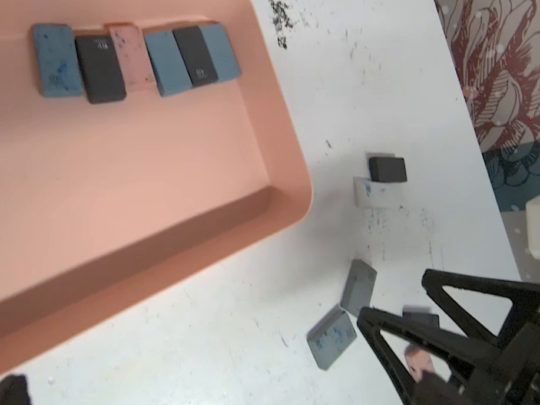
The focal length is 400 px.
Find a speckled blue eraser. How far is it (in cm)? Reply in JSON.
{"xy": [218, 46], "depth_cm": 32.9}
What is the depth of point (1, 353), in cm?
21.6
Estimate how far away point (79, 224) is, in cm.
26.0
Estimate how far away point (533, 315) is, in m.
0.267
